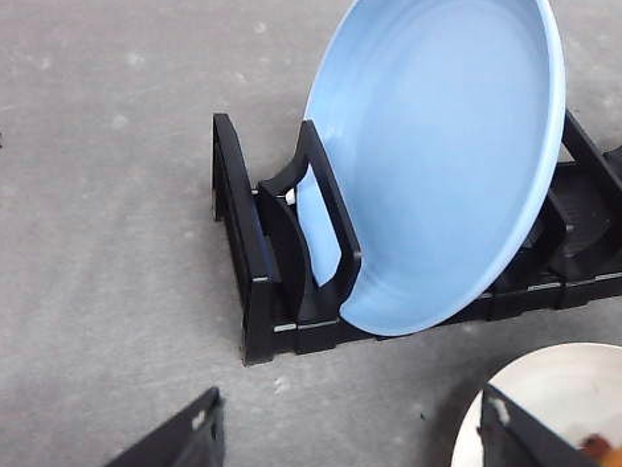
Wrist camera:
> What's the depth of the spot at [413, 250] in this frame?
0.328 meters or so.
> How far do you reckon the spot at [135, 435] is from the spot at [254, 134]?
Estimated: 0.244 meters.
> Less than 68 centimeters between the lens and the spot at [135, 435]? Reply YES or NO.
YES.
